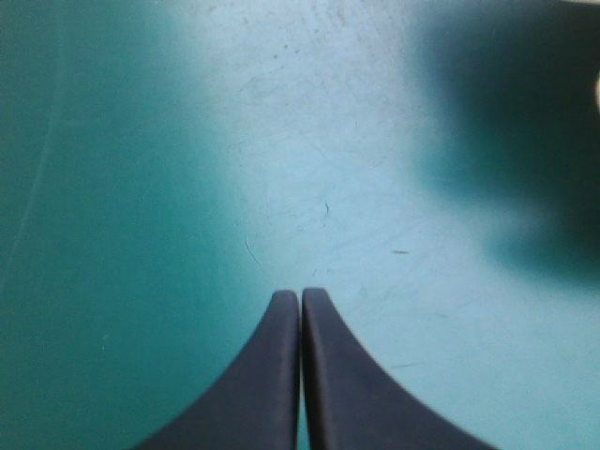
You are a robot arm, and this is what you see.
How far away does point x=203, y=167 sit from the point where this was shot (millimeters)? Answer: Looks like 304 mm.
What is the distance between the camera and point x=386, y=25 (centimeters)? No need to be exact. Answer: Its depth is about 37 cm.
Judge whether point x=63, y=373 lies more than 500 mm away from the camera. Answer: nope
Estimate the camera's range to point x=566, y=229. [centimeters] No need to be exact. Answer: Roughly 28 cm from the viewpoint.
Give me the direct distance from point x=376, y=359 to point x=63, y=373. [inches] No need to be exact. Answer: It's about 6 in.
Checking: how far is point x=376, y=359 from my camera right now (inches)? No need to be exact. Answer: It's 10 in away.
